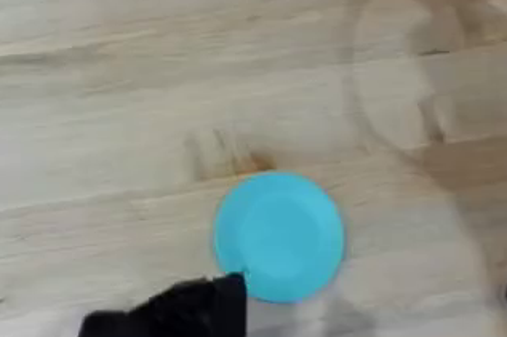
The turquoise plate at (x=277, y=238) measures 4.6 inches across.
From where the picture was taken, the turquoise plate at (x=277, y=238) is about 20.1 inches away.
